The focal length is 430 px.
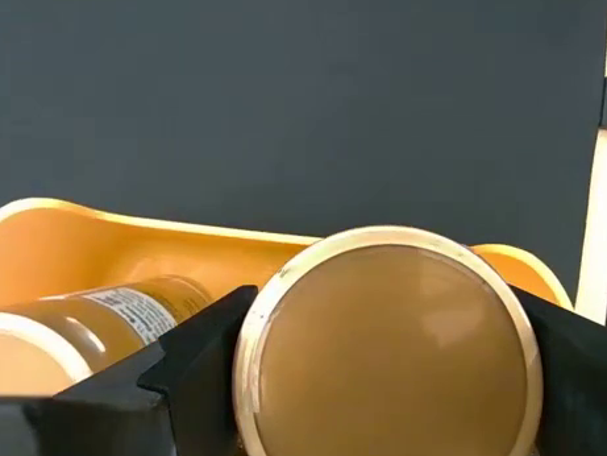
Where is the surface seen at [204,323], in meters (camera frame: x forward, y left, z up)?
(0.090, 0.021, -0.020)

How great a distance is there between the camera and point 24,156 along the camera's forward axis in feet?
0.783

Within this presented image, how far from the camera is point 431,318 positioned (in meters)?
0.089

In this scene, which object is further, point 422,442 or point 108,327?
point 108,327

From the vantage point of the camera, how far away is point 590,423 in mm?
72

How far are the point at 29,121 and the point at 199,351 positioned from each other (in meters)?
0.221

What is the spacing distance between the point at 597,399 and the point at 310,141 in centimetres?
18.4

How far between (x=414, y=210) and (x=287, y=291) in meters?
0.149

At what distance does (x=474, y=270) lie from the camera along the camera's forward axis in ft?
0.292

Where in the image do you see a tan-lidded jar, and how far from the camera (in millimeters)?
[389,347], 90 millimeters

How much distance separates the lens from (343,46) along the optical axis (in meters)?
0.231

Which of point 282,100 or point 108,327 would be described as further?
point 282,100

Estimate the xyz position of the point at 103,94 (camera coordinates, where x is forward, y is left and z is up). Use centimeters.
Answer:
(23.7, 10.8, 7.2)

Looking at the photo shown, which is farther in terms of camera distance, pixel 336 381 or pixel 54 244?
pixel 54 244

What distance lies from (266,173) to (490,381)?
16.8 cm

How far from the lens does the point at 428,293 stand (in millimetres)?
90

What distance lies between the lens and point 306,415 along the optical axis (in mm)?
89

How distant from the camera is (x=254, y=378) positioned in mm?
90
